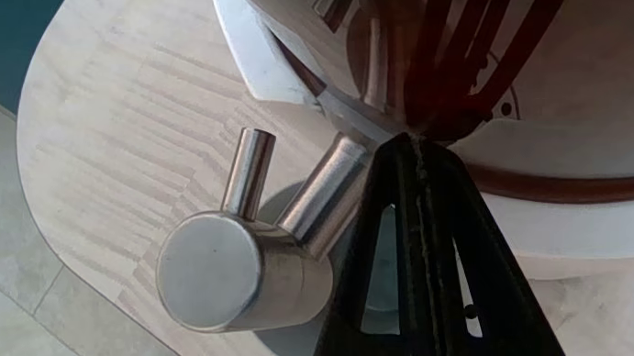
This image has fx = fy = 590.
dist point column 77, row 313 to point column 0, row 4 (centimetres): 70
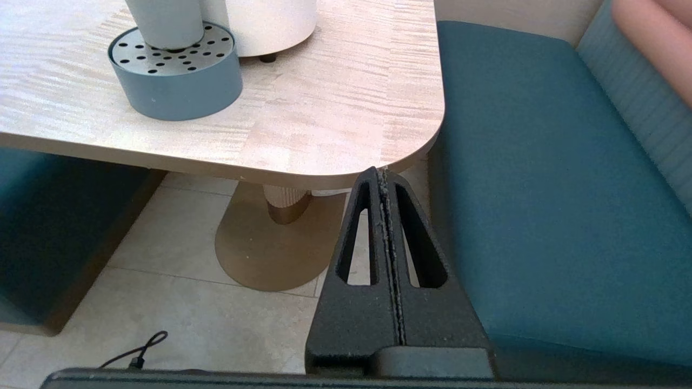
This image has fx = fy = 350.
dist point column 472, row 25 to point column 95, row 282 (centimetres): 151
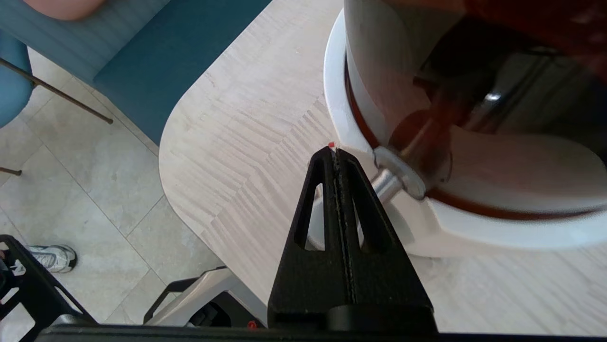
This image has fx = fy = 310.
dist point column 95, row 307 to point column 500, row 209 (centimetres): 156
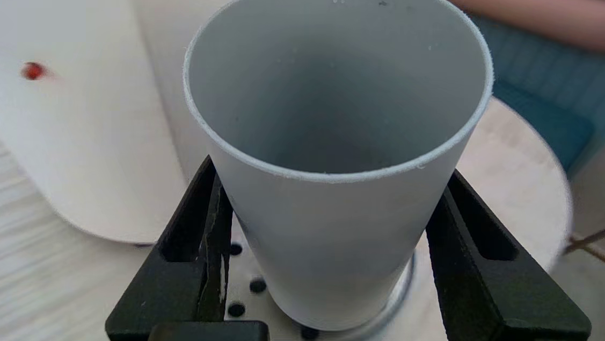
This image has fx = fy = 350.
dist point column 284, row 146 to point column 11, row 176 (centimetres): 28
